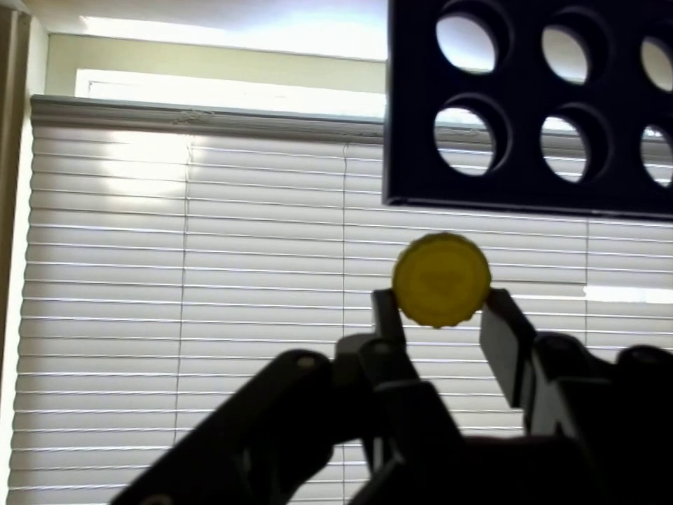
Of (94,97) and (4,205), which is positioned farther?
(94,97)

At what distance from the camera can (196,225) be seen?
0.621m

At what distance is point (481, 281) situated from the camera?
0.157 m

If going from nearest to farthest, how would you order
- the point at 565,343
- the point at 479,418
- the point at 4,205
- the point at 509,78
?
the point at 565,343
the point at 509,78
the point at 4,205
the point at 479,418

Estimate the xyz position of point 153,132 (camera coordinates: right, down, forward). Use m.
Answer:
(-0.217, -0.143, 0.619)

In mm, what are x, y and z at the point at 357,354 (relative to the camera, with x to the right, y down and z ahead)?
(5, 25, 125)

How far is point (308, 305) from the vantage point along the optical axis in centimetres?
63.0

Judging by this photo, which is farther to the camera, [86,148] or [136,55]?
[136,55]

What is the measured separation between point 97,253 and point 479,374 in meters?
0.486

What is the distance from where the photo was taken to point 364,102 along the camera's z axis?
2.240ft

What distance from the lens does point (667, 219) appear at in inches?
6.81

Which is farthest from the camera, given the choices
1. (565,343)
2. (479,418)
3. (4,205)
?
(479,418)

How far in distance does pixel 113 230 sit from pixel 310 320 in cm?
25.5

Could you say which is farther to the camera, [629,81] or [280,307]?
[280,307]

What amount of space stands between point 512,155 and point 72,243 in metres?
0.572

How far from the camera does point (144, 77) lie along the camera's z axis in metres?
0.659

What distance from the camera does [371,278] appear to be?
64.0 centimetres

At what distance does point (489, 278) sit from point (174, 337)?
1.702 ft

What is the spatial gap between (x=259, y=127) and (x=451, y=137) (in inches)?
9.52

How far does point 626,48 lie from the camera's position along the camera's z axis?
6.59 inches

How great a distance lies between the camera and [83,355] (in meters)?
0.597

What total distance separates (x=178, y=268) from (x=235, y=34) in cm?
28.1

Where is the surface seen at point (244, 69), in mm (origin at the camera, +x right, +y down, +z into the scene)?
(-119, -236, 670)
